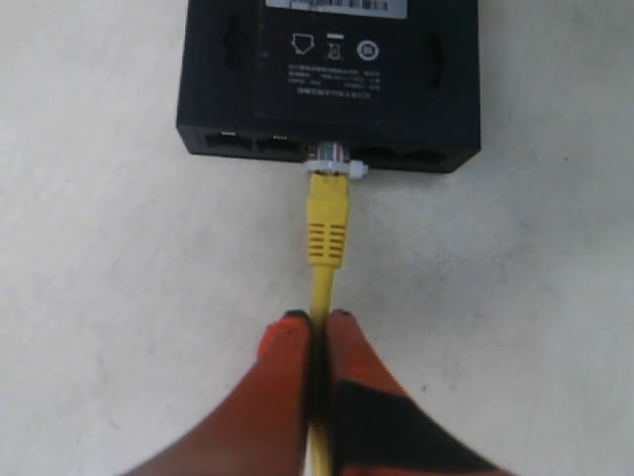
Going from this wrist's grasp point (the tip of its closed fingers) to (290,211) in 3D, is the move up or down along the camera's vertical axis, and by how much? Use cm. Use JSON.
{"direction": "up", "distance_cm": 3.3}

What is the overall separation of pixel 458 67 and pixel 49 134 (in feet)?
0.398

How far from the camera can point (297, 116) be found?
12.7 cm

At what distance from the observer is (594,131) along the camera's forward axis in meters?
0.165

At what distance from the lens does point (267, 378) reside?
0.084 meters

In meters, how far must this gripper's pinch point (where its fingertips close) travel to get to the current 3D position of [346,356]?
0.028

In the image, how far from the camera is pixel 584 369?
15.0 cm

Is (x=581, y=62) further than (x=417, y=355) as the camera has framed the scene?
Yes

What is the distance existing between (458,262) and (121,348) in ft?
0.339

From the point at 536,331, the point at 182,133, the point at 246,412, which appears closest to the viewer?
the point at 246,412

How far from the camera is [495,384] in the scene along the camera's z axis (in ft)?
0.483

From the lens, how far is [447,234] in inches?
6.06

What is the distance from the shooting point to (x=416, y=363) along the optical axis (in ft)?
0.479

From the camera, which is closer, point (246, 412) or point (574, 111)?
point (246, 412)

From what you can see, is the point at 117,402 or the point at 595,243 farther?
the point at 595,243

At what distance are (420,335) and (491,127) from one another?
0.072m

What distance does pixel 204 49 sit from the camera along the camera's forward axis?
0.129 metres

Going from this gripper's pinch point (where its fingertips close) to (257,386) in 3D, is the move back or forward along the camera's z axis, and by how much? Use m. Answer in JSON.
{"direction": "back", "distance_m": 0.038}

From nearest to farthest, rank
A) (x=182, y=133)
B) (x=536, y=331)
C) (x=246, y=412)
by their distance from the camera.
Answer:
(x=246, y=412) → (x=182, y=133) → (x=536, y=331)

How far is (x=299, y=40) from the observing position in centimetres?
13.1

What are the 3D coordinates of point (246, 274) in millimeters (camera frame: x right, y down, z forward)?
(-21, 17, 146)

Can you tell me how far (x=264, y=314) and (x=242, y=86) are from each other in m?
0.065

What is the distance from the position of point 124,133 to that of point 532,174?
0.427 feet

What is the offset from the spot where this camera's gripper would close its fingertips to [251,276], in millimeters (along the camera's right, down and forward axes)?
(-21, -14, 27)

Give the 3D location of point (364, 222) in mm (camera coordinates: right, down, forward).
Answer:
(15, 2, 152)

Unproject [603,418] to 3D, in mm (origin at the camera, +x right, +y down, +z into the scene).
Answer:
(87, 61, 148)

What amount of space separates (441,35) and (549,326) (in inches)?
3.67
